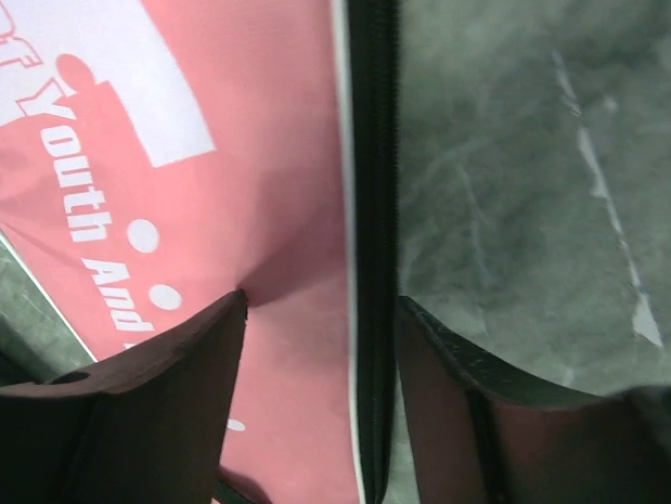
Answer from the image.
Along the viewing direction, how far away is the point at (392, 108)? 12.1 cm
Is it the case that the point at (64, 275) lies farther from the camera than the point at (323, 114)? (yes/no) yes
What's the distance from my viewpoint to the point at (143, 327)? 17.2 cm
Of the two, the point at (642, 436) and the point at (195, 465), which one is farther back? the point at (195, 465)
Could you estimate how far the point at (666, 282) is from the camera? 13.3 cm
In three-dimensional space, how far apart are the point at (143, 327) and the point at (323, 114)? 11.6 cm
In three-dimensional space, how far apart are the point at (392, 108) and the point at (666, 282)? 10.3 cm
